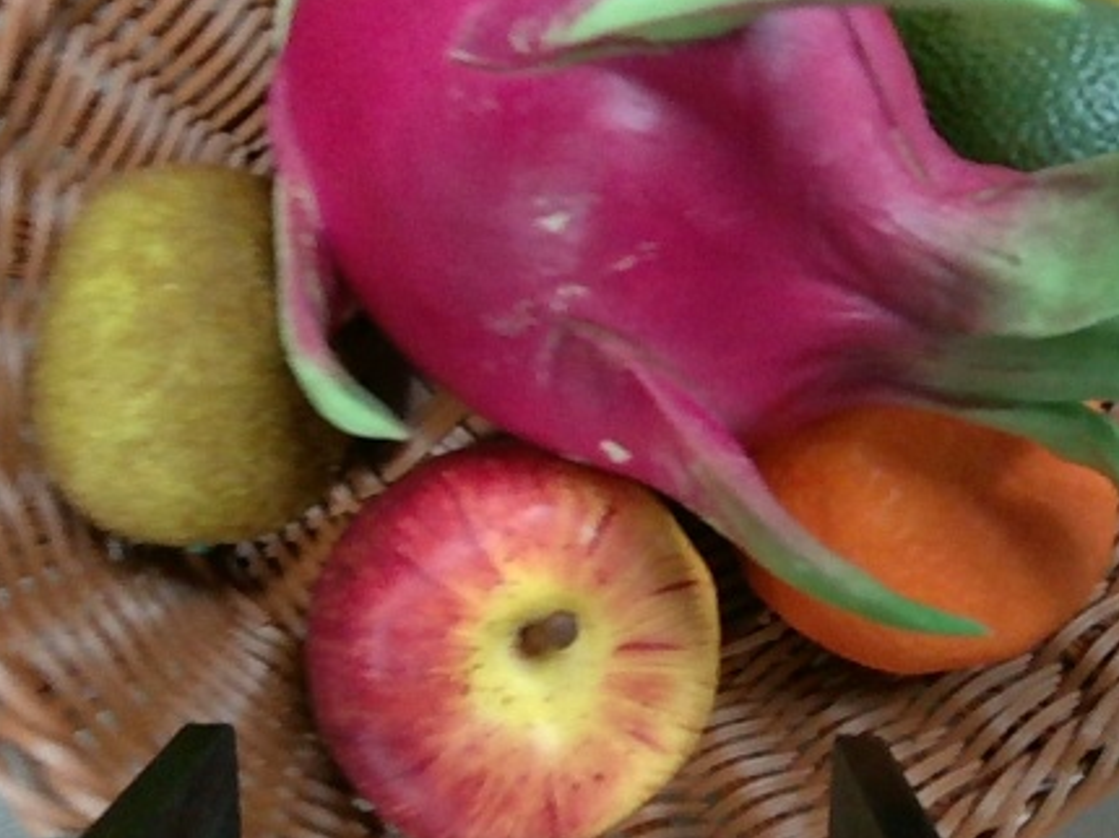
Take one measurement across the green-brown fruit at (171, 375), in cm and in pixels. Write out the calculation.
Actual size: about 6.4 cm
Endpoints: (111, 181), (224, 541)
Apparent size = sqrt((224 - 111)^2 + (541 - 181)^2) = 377 px
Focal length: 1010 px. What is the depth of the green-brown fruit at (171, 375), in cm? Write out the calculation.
Distance from the camera = focal length * actual size / apparent size = 1010 * 6.4 / 377 = 17.1 cm
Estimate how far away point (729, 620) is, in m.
0.23
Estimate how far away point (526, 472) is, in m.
0.17
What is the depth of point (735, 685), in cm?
22.1
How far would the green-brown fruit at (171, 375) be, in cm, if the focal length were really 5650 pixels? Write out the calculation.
Distance from the camera = focal length * actual size / apparent size = 5650 * 6.4 / 377 = 95.9 cm
